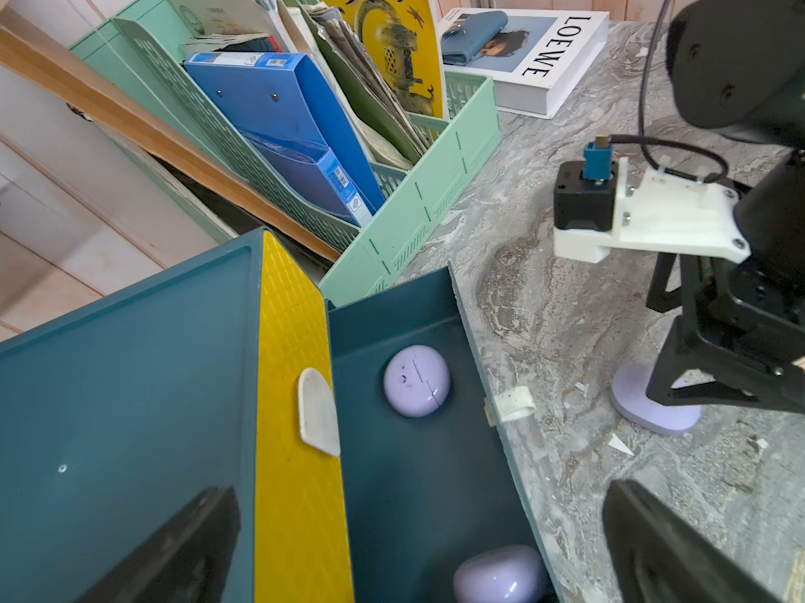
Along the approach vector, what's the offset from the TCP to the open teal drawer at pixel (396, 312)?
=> 188mm
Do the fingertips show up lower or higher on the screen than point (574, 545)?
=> higher
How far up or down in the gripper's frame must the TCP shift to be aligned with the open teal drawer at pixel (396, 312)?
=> down by 69mm
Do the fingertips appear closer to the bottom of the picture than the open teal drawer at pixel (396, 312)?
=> yes
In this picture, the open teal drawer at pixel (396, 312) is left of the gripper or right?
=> left
